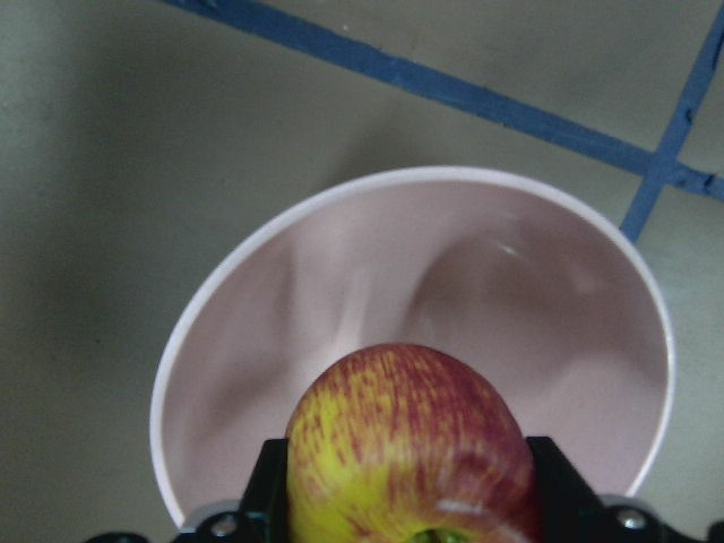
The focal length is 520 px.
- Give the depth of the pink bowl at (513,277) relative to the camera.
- 211 millimetres
